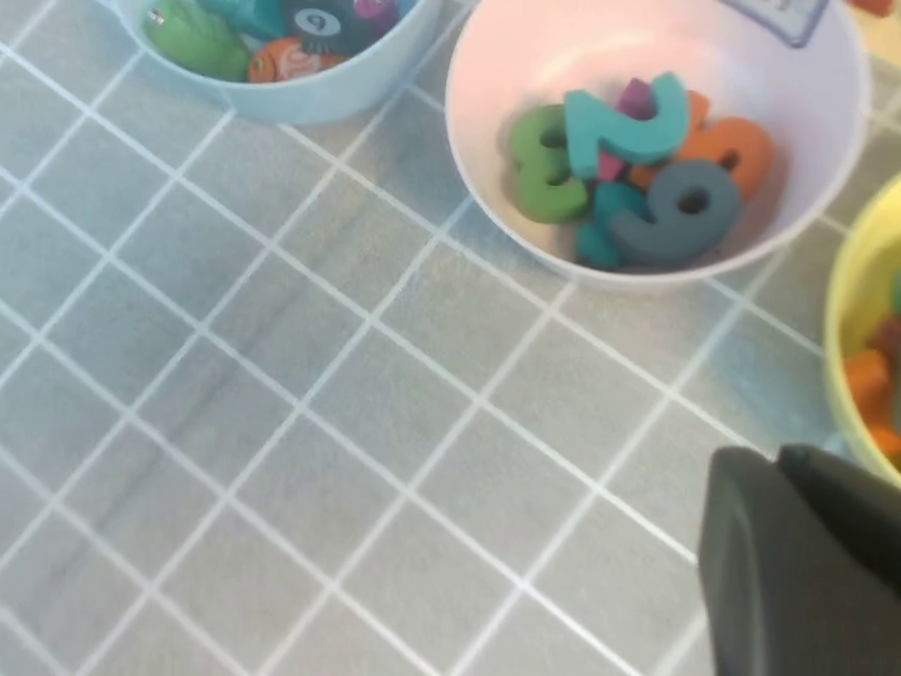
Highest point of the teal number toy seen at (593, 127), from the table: 1.2 inches
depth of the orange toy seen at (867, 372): 9.4 inches
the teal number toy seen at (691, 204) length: 1.6 inches
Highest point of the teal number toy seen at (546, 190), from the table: 0.6 inches
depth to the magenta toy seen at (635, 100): 11.0 inches
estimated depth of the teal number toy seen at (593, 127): 10.6 inches
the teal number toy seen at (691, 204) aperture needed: 1.0 inches
